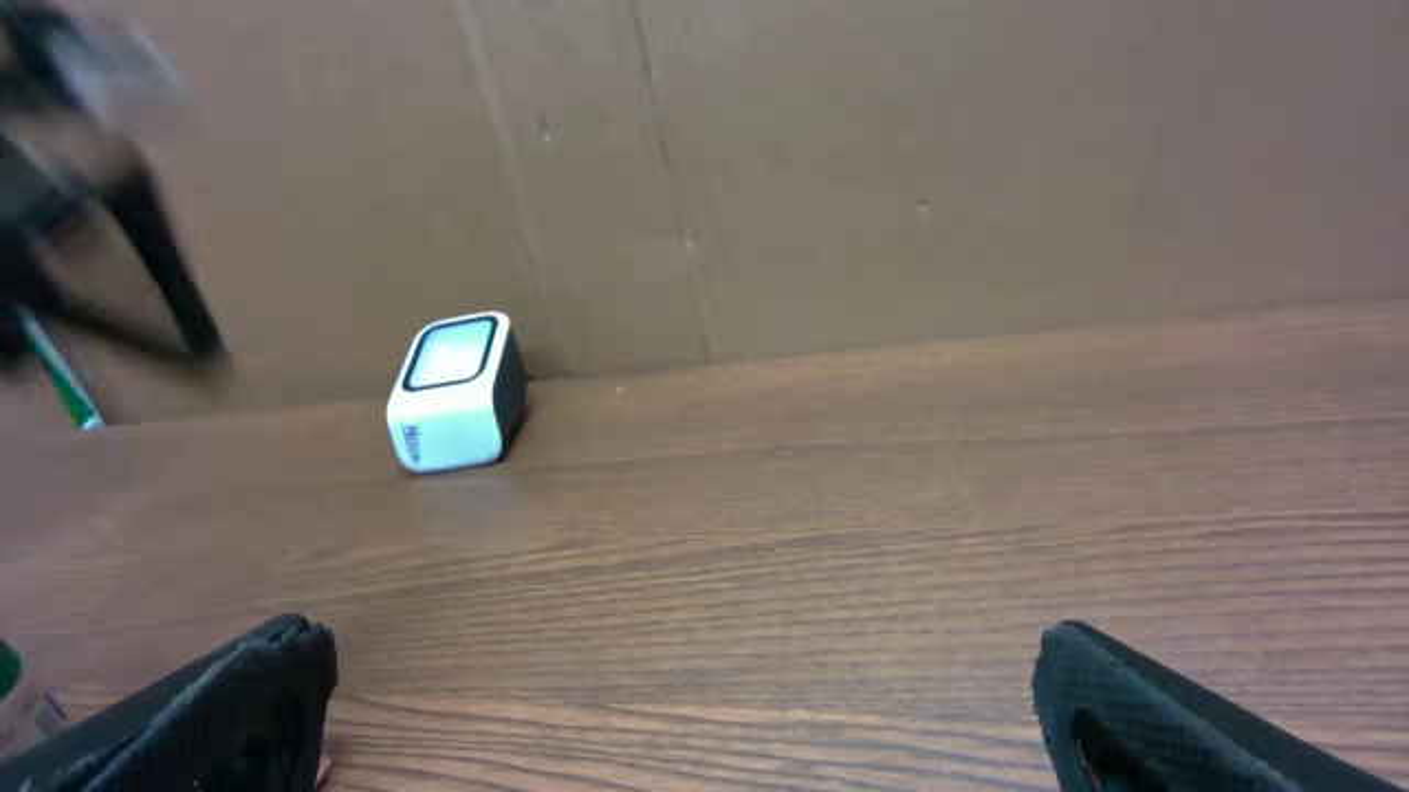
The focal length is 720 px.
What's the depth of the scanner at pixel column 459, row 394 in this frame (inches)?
around 21.7 in

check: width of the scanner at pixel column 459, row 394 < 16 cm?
yes

